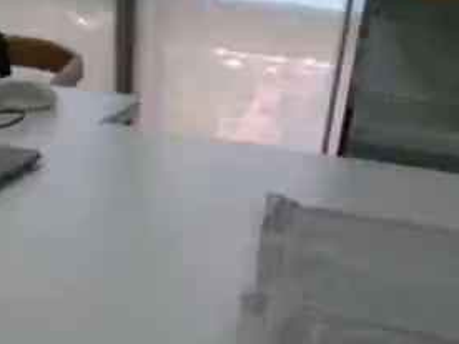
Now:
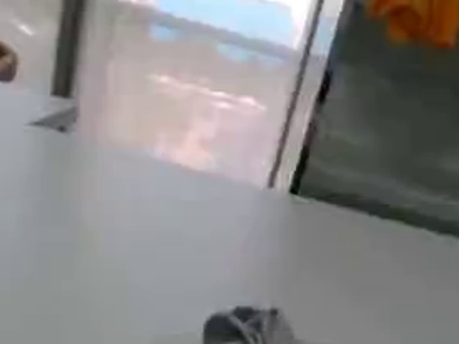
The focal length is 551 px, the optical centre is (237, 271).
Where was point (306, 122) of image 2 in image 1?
[348, 81]
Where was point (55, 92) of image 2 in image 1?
[119, 84]
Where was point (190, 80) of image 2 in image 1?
[241, 55]
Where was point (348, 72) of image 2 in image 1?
[386, 27]
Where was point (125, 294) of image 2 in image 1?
[182, 247]
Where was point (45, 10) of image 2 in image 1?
[101, 1]
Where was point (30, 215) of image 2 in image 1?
[109, 196]
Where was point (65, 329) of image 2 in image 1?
[141, 272]
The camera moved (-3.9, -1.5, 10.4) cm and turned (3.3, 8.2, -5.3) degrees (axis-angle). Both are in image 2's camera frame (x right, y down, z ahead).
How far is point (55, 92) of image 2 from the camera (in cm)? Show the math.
In image 1: (119, 84)
Lens distortion: small
Without the rotation = (119, 84) rotated by (-3.3, -8.2, 5.3) degrees = (54, 98)
Parallax in y = 98 - 92 = 6 px, too small to triangulate
Estimated depth ~ 169.2 cm
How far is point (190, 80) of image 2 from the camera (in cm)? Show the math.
In image 1: (241, 55)
Lens distortion: small
Without the rotation = (241, 55) rotated by (-3.3, -8.2, 5.3) degrees = (181, 87)
Parallax in x = 181 - 190 = -9 px, too small to triangulate
Estimated depth ~ 165.1 cm
